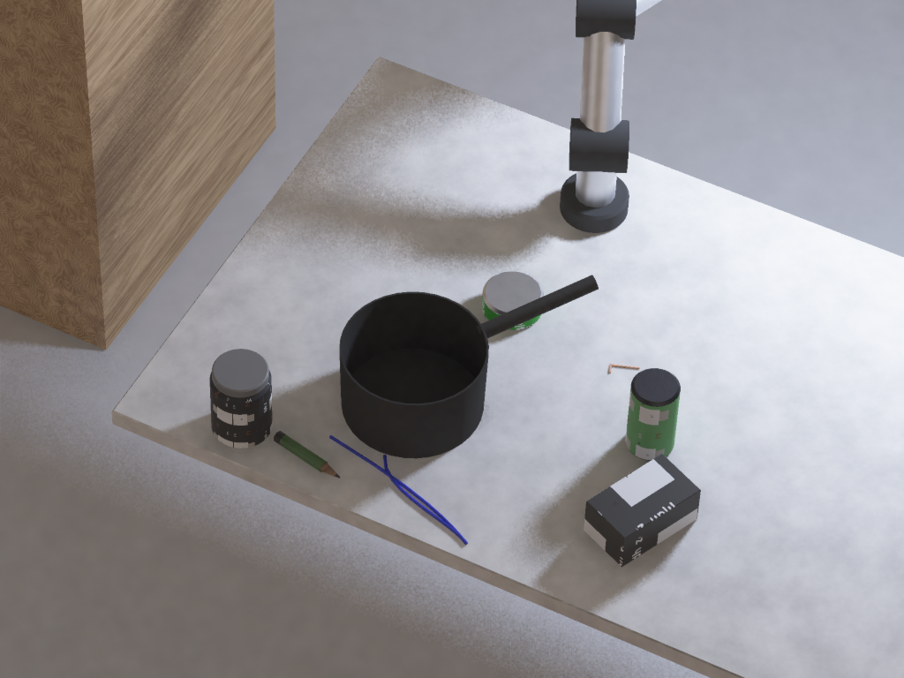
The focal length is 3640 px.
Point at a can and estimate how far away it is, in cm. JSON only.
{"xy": [652, 413], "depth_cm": 481.5}
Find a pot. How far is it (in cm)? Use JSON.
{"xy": [424, 368], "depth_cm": 498.4}
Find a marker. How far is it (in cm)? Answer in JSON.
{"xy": [304, 453], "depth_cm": 486.7}
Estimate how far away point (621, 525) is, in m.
4.741
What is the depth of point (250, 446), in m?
4.882
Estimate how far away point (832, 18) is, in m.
6.486
